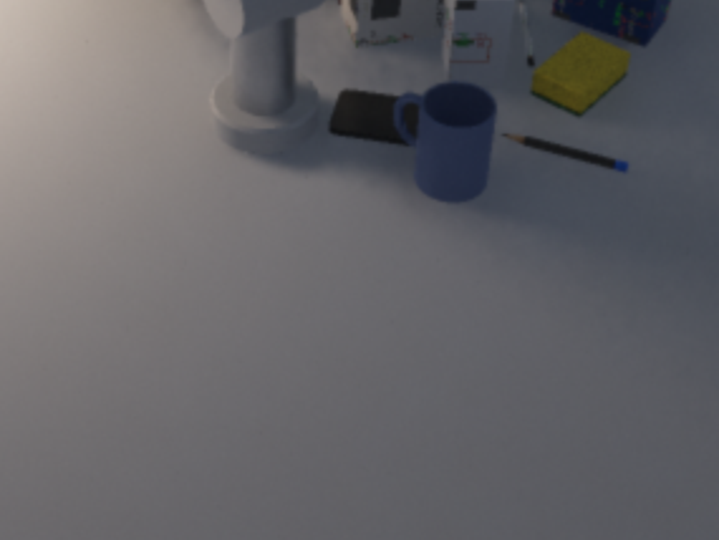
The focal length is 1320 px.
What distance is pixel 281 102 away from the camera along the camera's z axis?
1369 millimetres

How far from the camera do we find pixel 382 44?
60.11 inches

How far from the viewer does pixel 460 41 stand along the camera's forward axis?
56.22 inches

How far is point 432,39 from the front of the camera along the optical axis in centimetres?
153.6

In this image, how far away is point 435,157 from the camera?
1.309 m

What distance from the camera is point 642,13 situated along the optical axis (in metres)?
1.509

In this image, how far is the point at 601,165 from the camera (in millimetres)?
1386

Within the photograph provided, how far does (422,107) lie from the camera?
4.254 ft
